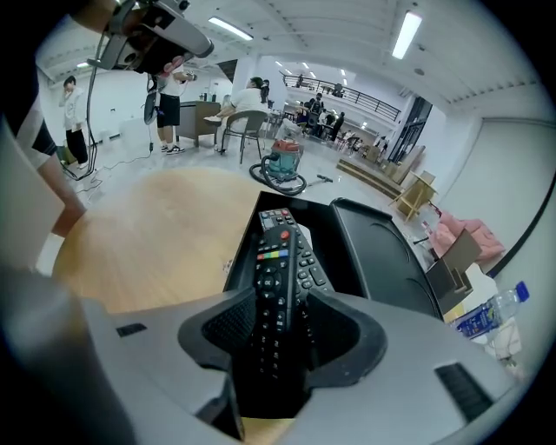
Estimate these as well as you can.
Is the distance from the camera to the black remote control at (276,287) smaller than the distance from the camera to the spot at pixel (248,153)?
Yes.
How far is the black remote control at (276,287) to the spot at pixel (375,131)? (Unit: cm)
882.1 centimeters.
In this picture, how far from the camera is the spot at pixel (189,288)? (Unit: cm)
12.6 centimeters.
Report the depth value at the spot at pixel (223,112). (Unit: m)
1.342 meters.
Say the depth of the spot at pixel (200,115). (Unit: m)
1.480 meters.
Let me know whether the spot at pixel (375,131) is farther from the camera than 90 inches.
Yes.
